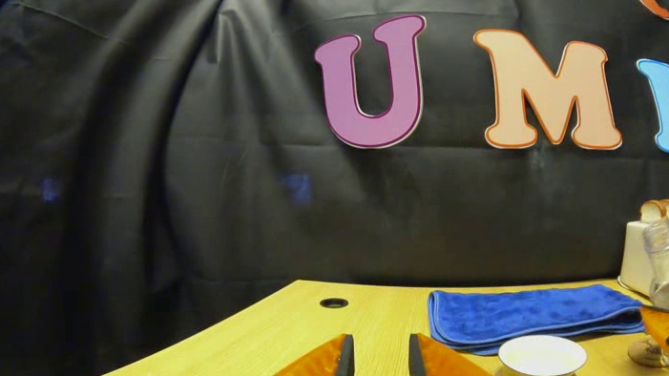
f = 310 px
### Hey, which is nearer the camera, the folded blue towel located at (532,314) or the point at (403,44)?
The folded blue towel located at (532,314)

### Which is at less depth: the uncovered white teacup located at (541,358) or the point at (244,145)?
The uncovered white teacup located at (541,358)

### is the point at (484,278) behind the point at (580,314) depth-wise
(Y/N)
Y

### How far away does the point at (542,330) sit from the point where this was shot, in m?
0.273 meters

### Which sits in front relative to the camera, the point at (594,283) or the wooden table located at (231,369)?
The wooden table located at (231,369)

### So how far away from us is the point at (525,317) in this picture, in m?
0.323 meters

### How far from the folded blue towel located at (532,314) is the point at (542,330), in m?
0.058 meters

### Compute the norm of the vector from the point at (580,314) to the wooden table located at (231,369). Report lengths in m.
0.446 meters

